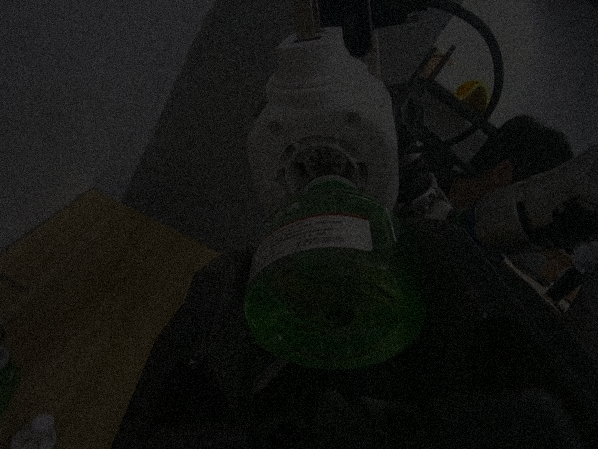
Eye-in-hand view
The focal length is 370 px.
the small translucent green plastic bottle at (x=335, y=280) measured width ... 1.4 in
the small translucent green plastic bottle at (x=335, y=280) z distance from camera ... 3.2 in
